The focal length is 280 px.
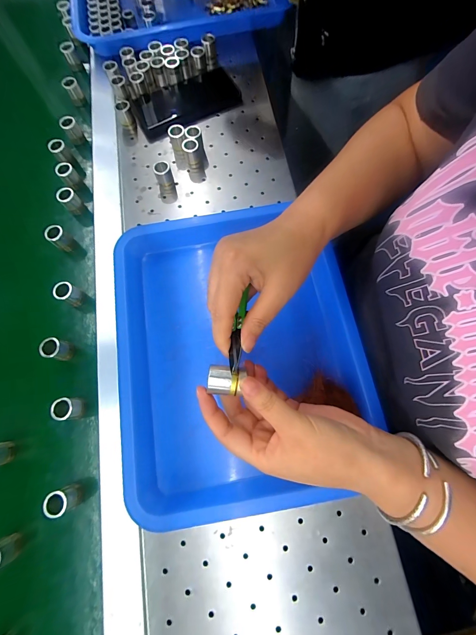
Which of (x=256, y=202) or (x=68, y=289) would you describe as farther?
(x=256, y=202)

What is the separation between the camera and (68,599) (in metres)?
0.270

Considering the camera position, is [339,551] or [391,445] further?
[339,551]

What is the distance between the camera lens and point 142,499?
0.266 metres

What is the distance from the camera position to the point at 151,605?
261mm

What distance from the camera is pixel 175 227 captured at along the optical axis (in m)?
0.347

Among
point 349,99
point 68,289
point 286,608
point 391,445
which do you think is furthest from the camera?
point 349,99

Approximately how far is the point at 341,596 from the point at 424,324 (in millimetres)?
262

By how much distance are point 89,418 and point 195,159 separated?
36.3 cm

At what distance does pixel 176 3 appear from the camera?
52.3 cm

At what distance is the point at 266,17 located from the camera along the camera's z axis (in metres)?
0.470

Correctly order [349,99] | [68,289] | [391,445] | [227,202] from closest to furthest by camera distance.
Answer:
[391,445] < [68,289] < [227,202] < [349,99]

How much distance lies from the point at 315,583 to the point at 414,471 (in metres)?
0.164

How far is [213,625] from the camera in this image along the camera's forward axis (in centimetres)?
25.6

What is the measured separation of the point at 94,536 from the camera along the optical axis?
285 millimetres

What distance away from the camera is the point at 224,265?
203mm

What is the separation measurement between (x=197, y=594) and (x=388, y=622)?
6.94 inches

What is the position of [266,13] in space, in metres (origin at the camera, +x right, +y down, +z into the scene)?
(0.048, -0.505, 0.465)

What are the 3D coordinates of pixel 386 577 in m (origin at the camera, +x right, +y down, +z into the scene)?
(0.141, 0.246, 0.265)

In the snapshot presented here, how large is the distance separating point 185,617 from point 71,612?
11.1 centimetres

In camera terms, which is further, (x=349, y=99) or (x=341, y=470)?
(x=349, y=99)

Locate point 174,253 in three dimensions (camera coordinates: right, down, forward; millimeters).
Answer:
(-82, -82, 363)

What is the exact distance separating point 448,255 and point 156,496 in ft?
1.058
